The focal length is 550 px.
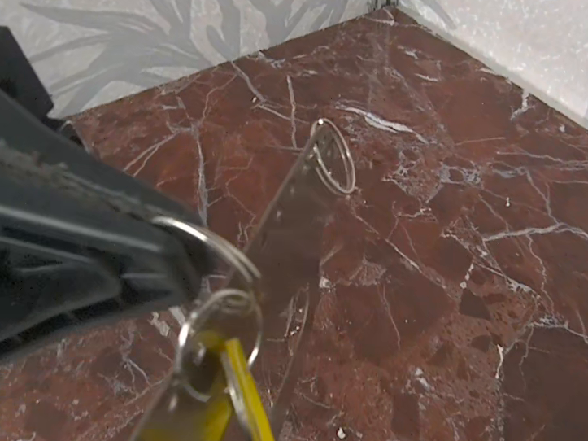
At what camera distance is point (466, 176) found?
563mm

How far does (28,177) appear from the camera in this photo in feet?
0.322

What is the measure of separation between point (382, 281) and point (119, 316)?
39.1 cm

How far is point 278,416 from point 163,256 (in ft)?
1.071

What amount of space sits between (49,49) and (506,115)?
0.564m

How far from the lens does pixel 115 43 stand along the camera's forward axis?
2.388ft

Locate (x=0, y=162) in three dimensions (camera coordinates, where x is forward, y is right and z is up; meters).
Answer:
(0.101, -0.051, 0.010)

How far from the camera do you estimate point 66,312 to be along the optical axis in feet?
0.386

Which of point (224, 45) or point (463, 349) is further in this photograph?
point (224, 45)

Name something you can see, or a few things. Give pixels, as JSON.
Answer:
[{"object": "keyring", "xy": [212, 243]}]

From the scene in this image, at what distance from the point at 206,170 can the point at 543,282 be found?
1.151ft

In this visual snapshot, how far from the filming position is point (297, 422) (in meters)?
0.411

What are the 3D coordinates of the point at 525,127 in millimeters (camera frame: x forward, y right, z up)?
(607, 269, 101)

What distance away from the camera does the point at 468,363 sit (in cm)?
42.7

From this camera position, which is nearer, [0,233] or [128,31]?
[0,233]

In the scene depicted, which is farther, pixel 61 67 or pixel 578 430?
pixel 61 67

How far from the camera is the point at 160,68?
0.777m

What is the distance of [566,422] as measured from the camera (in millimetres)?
391
